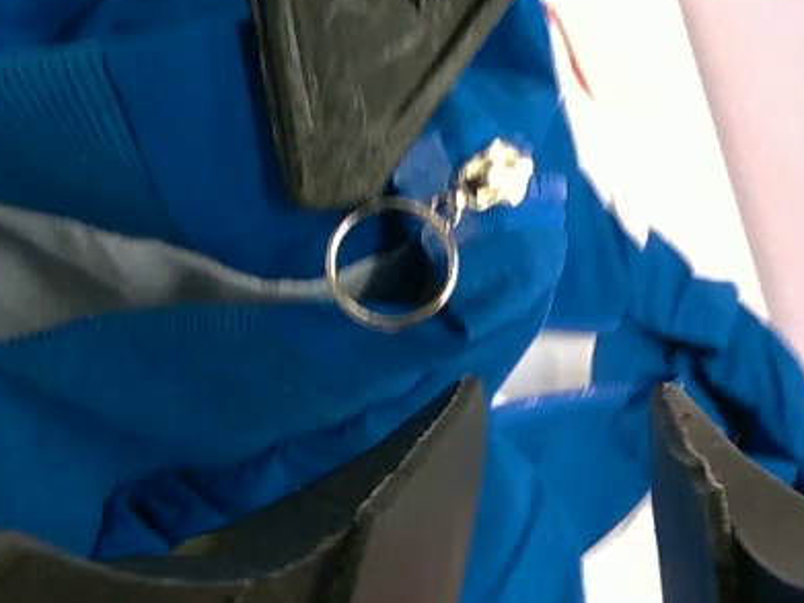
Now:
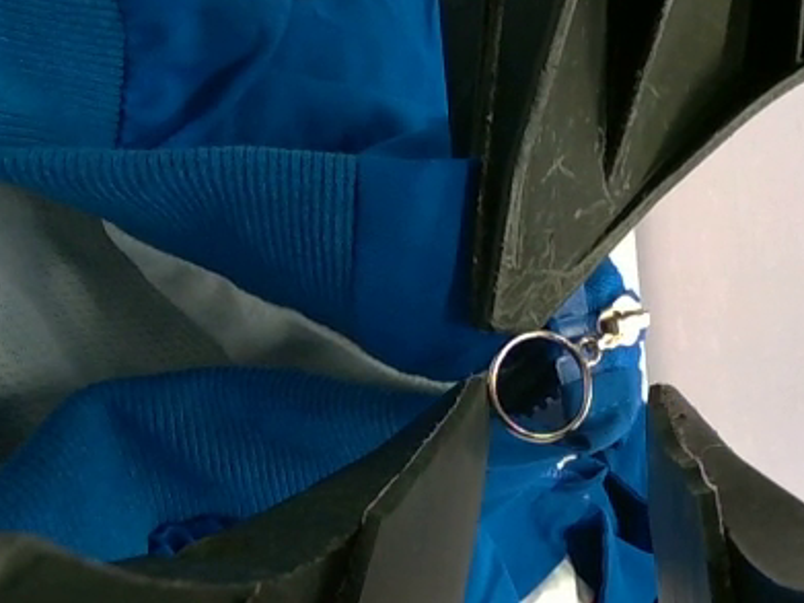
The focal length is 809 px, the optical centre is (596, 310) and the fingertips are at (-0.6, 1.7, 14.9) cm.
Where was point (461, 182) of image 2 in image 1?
[234, 46]
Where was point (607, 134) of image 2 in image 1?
out of view
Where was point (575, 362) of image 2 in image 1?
[438, 232]
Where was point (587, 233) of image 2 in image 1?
[402, 75]
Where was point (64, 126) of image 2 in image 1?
out of view
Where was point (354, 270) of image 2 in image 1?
[150, 173]
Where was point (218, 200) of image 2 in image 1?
out of view
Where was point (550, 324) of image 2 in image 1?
[395, 189]
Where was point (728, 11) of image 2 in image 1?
out of view
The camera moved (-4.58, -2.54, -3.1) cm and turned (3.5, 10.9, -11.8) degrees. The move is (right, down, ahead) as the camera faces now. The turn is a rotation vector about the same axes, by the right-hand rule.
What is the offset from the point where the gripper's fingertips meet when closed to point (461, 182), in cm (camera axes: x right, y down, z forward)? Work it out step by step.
In image 1: (234, 46)
Lens distortion: small
Corrected for the turn = (234, 46) rotated by (-3.5, -10.9, 11.8) degrees = (107, -15)
Disparity in x = 107 - 461 = -354 px
Pixels from centre = 107 - 596 = -489 px
Depth = (focal length · move right - pixels from centre · move ahead) / disparity = (809 · (-4.58) - (-489) · (-3.1)) / (-354) = (-3705.22 - 1515.9) / (-354) = -5221.12 / (-354) = 14.7 cm
Right of the camera = (x - centre x) · depth / focal length = (461 - 596) · 14.7 / 809 = -2.5 cm
Down from the camera = (y - centre y) · depth / focal length = (182 - 310) · 14.7 / 809 = -2.3 cm
From the fingertips = (right, down, depth) - fingertips = (-2.5, -2.3, 14.7) - (-0.6, 1.7, 14.9) = (-1.9, -4.0, -0.2) cm
Is that point where the fingertips would close? no
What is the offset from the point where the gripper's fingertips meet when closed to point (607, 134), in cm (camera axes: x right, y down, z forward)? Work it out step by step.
In image 1: out of view, so can't triangulate
Depth by eye ≈ 15.2 cm
Right of the camera = (x - centre x) · depth / focal length = (607 - 596) · 15.2 / 809 = 0.2 cm
Down from the camera = (y - centre y) · depth / focal length = (134 - 310) · 15.2 / 809 = -3.3 cm
From the fingertips = (right, down, depth) - fingertips = (0.2, -3.3, 15.2) - (-0.6, 1.7, 14.9) = (0.8, -5.0, 0.3) cm
Is that point where the fingertips would close? no
